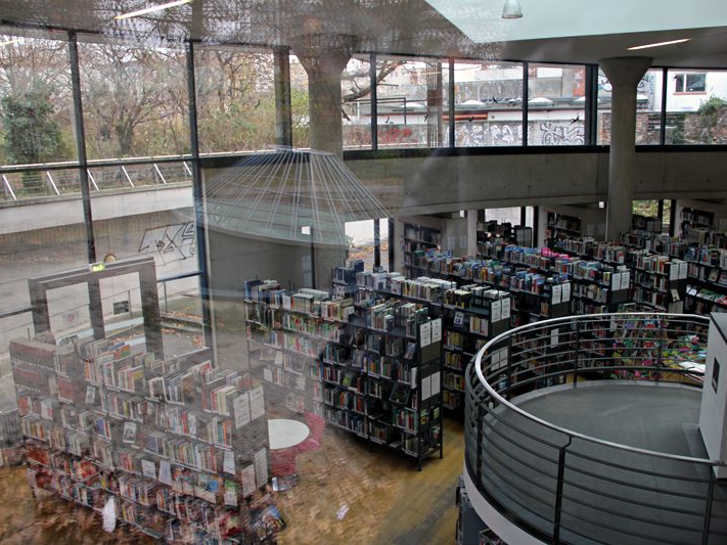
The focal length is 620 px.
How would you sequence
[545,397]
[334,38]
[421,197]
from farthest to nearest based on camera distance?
[421,197]
[334,38]
[545,397]

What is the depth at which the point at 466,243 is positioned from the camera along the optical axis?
1141cm

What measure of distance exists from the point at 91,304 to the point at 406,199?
17.6 ft

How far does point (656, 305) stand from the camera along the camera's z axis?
8.54 metres

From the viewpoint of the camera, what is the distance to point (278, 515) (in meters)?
5.40

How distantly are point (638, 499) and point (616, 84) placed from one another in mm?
10012

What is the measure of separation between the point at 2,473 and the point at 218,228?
13.6 feet

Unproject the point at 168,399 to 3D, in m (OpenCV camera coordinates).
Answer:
(-1.57, 1.02, 5.04)

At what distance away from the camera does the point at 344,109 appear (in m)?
9.69

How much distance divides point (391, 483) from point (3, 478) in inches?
151

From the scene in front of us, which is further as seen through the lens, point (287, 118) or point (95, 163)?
point (287, 118)

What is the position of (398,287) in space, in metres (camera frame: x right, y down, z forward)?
(0.41, 0.18, 7.27)

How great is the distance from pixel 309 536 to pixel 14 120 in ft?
18.7

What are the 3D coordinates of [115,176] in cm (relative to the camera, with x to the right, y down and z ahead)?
(-316, -122, 800)

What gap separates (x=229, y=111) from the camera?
355 inches

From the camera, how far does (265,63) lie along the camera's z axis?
9384 mm

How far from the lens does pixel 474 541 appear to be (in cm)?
390

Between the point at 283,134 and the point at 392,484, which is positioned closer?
the point at 392,484

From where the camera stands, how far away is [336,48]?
9265mm

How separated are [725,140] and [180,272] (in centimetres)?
1165

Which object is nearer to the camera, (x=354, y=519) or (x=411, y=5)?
(x=354, y=519)

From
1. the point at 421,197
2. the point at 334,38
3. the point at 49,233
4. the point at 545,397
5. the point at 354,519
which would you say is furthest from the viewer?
the point at 421,197

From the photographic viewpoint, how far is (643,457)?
3515 millimetres
